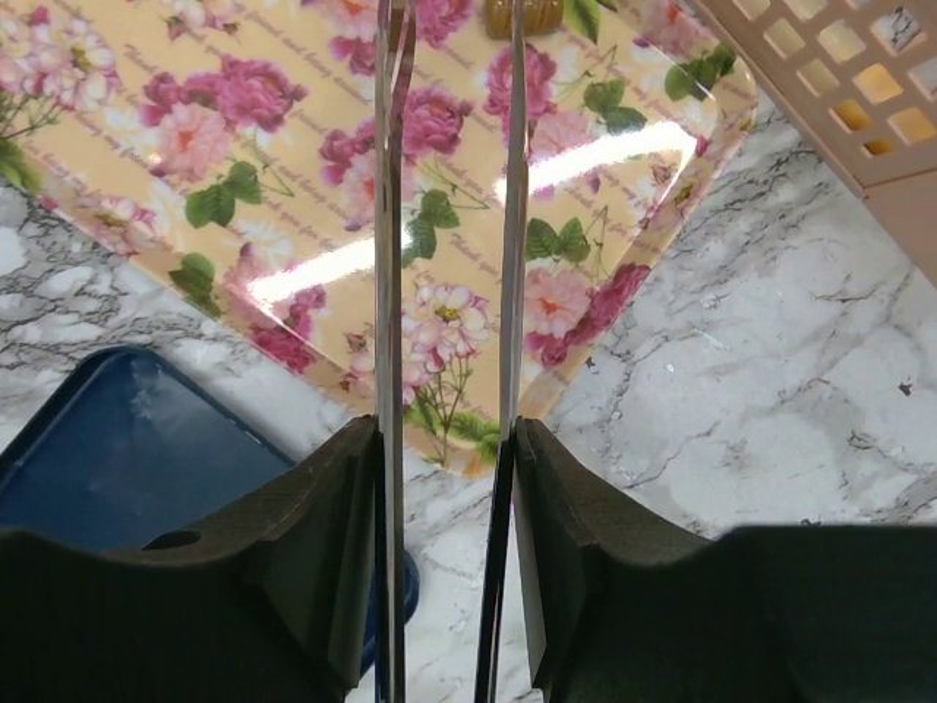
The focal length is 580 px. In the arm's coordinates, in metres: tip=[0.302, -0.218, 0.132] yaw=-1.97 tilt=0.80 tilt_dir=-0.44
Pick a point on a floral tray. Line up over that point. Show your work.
Floral tray: at (196, 132)
Where the gripper would land: (447, 382)
Error right in the picture ≈ -0.106 m
Error up in the picture ≈ 0.108 m
Picture right, in the arm's axes = (cos(yaw), sin(yaw)) = (cos(-1.97), sin(-1.97)) = (-0.389, -0.921)
Picture up, in the arm's axes = (-sin(yaw), cos(yaw)) = (0.921, -0.389)
Move = error right * picture right + error up * picture up = -0.106 * (-0.389, -0.921) + 0.108 * (0.921, -0.389) = (0.141, 0.056) m
New position = tip + move = (0.302, -0.218) + (0.141, 0.056) = (0.443, -0.162) m
Distance to move = sqrt(0.141^2 + 0.056^2) = 0.152 m
Lined up before the move (within 0.02 m)? 0.152 >= 0.02, so no
